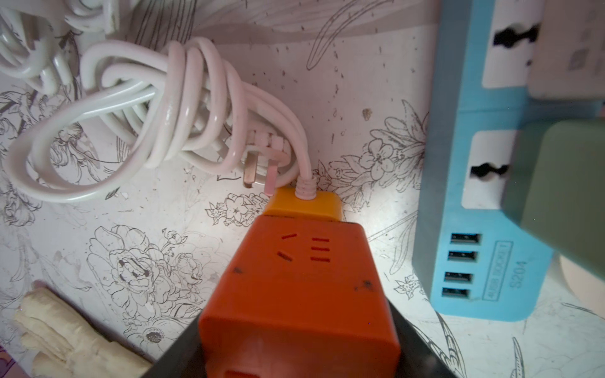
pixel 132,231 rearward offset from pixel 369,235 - 5.0 cm
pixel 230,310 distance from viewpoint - 6.6 cm
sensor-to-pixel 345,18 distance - 11.5 cm
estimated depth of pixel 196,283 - 20.1 cm
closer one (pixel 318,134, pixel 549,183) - pixel 549,183
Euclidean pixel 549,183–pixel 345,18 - 11.2 cm
